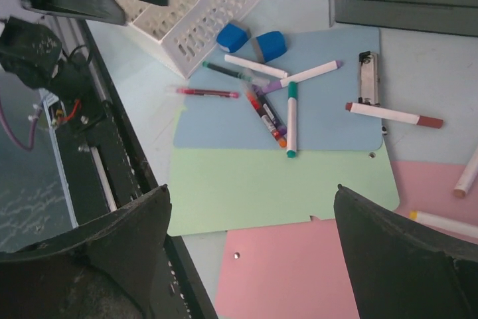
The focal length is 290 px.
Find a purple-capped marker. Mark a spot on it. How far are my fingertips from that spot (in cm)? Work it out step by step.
Where the fingertips would meet: at (251, 192), depth: about 14.9 cm
Purple-capped marker: at (329, 66), depth: about 42.5 cm
Ahead = object depth - fingertip depth = 42.5 - 14.9 = 27.6 cm
Right of the fingertips: about 11.3 cm
Down from the fingertips: about -15.5 cm
Straight-line distance = sqrt(ahead^2 + right^2 + down^2) = sqrt(27.6^2 + 11.3^2 + (-15.5)^2) = 33.6 cm
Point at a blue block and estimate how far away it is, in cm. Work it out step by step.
Position in the image: (234, 36)
Opposite edges: (221, 48), (244, 25)
Apparent size = sqrt((244 - 221)^2 + (48 - 25)^2) = 33 px
True size: about 5.6 cm
Depth = focal length * true size / apparent size = 290 * 5.6 / 33 = 49.2 cm
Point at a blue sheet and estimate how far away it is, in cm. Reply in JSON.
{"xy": [220, 124], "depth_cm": 44.9}
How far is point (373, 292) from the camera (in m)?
0.101
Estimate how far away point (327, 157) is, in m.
0.380
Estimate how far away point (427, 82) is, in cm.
39.2
